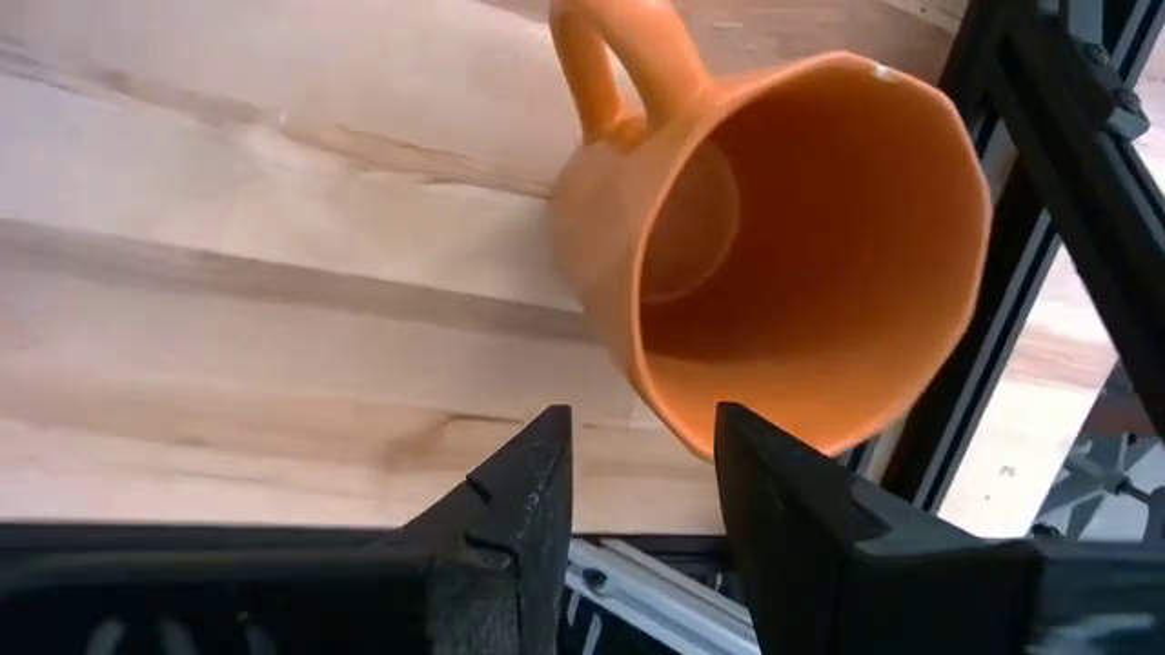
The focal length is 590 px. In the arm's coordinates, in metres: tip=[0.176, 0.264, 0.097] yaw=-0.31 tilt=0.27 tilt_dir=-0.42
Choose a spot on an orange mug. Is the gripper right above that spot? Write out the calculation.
Orange mug: at (781, 237)
Going straight down, the gripper lands at: (628, 396)
Offset right in the image ≈ 0.073 m
Offset up in the image ≈ 0.014 m
Image right, in the arm's axes = (cos(yaw), sin(yaw)) = (cos(-0.31), sin(-0.31)) = (0.952, -0.305)
Image up, in the arm's axes = (-sin(yaw), cos(yaw)) = (0.305, 0.952)
Move = offset right · image right + offset up · image up = 0.073 · (0.952, -0.305) + 0.014 · (0.305, 0.952) = (0.074, -0.009) m
Goal = tip + move = (0.176, 0.264) + (0.074, -0.009) = (0.250, 0.255) m
Length of the move = √(0.074² + (-0.009)²) = 0.075 m
Lined up (within 0.02 m)? 0.075 ≥ 0.02, so no
